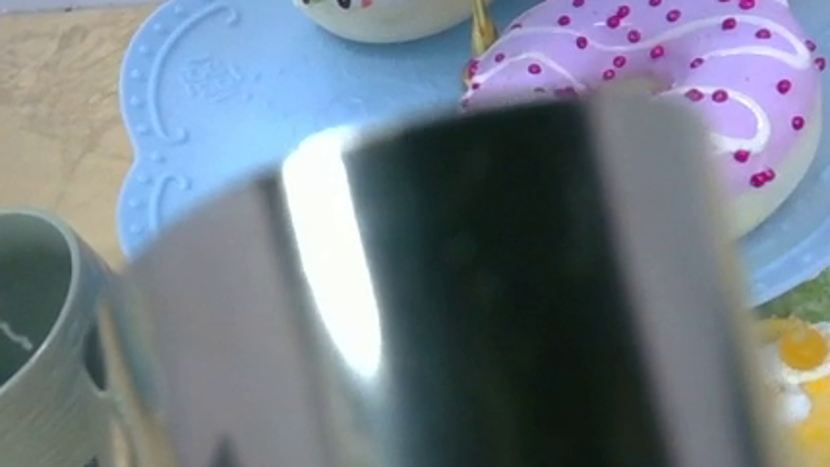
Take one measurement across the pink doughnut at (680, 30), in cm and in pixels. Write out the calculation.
Real size ≈ 6.1 cm
Edges: (534, 9), (818, 143)
Apparent size = √((818 − 534)² + (143 − 9)²) = 314 px
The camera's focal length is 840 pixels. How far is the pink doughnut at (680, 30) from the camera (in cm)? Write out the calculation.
Distance from the camera = focal length × real size / apparent size = 840 × 6.1 / 314 = 16.3 cm
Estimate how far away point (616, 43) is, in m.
0.166
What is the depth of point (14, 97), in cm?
49.7
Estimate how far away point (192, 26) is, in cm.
25.0
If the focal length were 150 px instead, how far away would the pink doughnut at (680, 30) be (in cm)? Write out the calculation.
Distance from the camera = focal length × real size / apparent size = 150 × 6.1 / 314 = 2.9 cm
